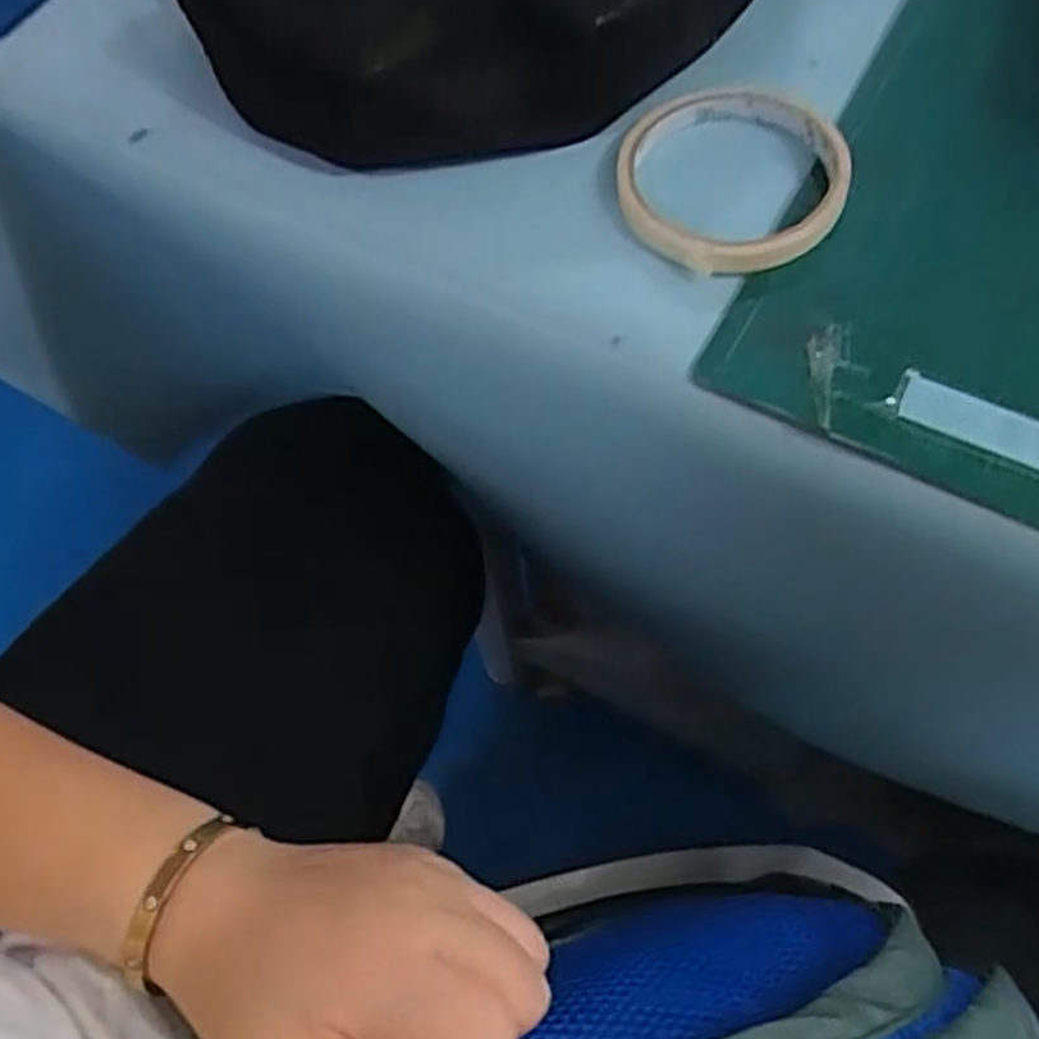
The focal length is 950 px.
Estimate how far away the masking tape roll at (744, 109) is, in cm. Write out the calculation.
Opposite edges: (615, 181), (851, 181)
Actual size ≈ 9.0 cm
Size in the image = 851 - 615 = 236 px
Depth = focal length * actual size / size in the image = 950 * 9.0 / 236 = 36.2 cm
